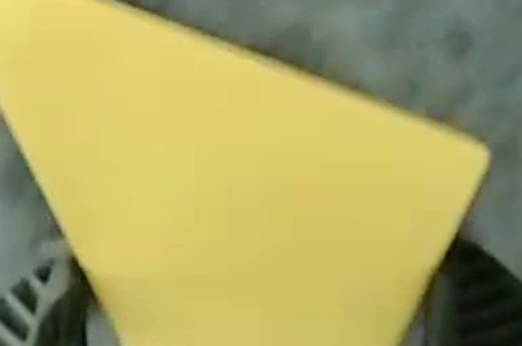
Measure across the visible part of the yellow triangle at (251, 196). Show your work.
Physical size ≈ 4.7 cm
Opposite edges: (91, 277), (414, 116)
Apparent size = √((414 − 91)² + (277 − 116)²) = 361 px
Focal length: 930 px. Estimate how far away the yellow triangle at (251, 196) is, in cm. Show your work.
Distance from the camera = focal length × physical size ÷ apparent size = 930 × 4.7 ÷ 361 = 12.1 cm
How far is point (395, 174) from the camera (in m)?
0.120
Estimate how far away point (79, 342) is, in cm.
11.8
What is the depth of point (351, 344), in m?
0.125
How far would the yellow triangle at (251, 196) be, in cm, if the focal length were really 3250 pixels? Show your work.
Distance from the camera = focal length × physical size ÷ apparent size = 3250 × 4.7 ÷ 361 = 42.3 cm
